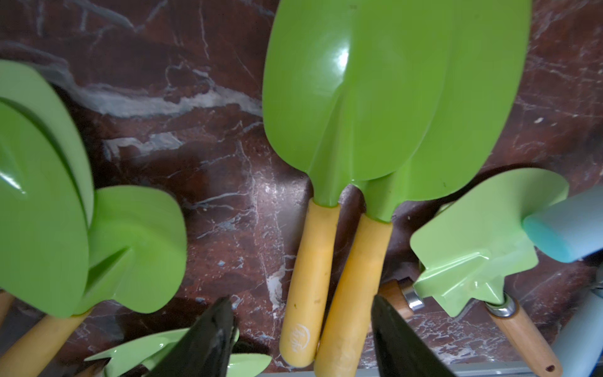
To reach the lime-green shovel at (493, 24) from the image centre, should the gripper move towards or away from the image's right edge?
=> towards
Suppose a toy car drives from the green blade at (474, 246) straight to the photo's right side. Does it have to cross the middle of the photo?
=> no
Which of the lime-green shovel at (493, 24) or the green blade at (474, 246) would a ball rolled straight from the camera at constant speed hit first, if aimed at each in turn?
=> the lime-green shovel
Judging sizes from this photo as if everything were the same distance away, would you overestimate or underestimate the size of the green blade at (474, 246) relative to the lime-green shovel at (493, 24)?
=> underestimate
